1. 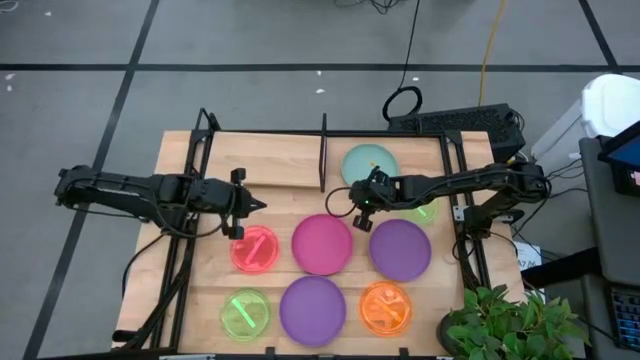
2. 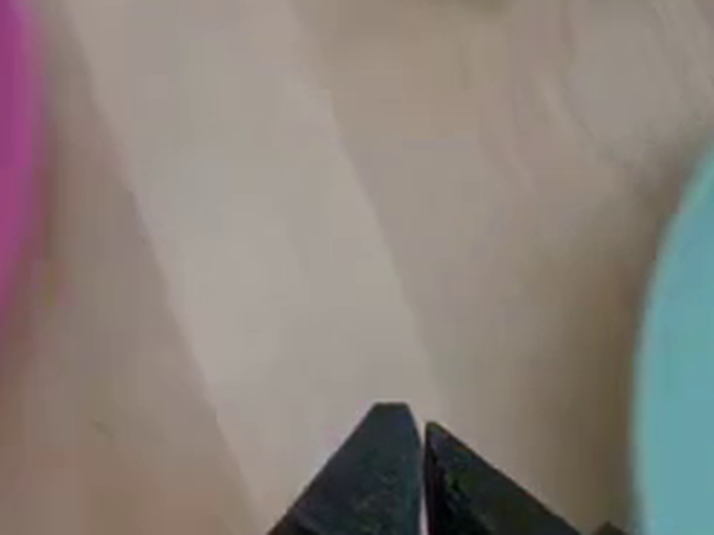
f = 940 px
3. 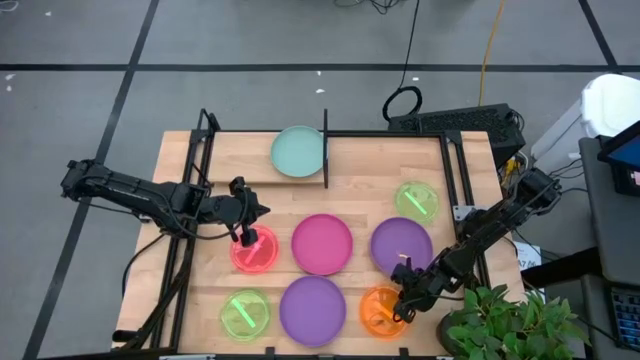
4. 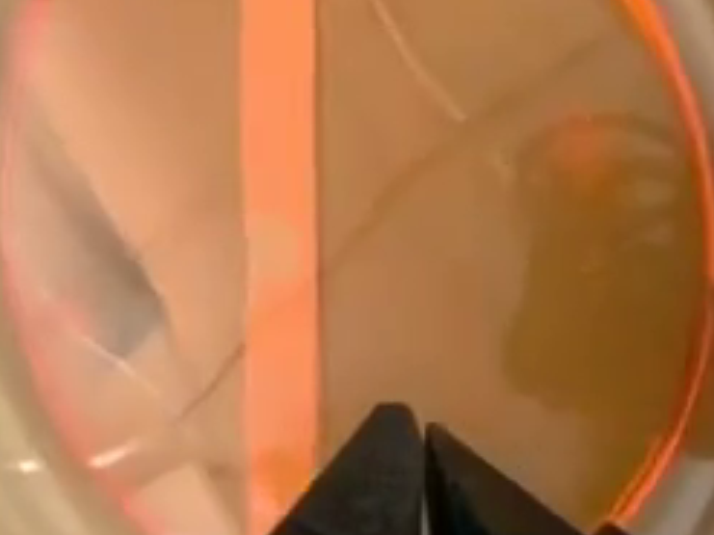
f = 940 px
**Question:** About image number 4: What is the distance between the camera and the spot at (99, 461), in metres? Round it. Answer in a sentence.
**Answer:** The camera's distance to the spot at (99, 461) comes out to 0.16 m.

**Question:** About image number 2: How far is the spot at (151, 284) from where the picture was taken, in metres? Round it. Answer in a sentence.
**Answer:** Along the camera's viewing axis, the spot at (151, 284) is 0.18 m out.

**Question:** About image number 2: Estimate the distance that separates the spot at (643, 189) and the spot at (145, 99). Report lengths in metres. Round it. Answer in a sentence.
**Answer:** distance from the spot at (643, 189) to the spot at (145, 99) is roughly 0.11 m

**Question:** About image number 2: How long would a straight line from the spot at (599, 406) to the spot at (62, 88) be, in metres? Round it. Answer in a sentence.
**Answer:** The real-world distance between the spot at (599, 406) and the spot at (62, 88) is approximately 0.13 m.

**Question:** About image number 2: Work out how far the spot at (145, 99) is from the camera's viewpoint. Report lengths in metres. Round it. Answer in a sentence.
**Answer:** The camera is separated from the spot at (145, 99) by 0.19 m.

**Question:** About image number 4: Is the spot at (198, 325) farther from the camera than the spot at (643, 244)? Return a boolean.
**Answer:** true

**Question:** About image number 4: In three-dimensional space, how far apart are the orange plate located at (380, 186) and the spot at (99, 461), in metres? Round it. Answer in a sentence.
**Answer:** The vector from the orange plate located at (380, 186) to the spot at (99, 461) has a length of 0.07 m.

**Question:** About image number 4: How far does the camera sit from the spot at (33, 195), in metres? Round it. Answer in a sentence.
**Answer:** Measured from the camera, the spot at (33, 195) is 0.16 m away.

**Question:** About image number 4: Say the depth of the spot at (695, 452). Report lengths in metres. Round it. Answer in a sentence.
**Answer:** The spot at (695, 452) lies at roughly 0.11 m from the camera.

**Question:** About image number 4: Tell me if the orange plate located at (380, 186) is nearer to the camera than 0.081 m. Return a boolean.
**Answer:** false

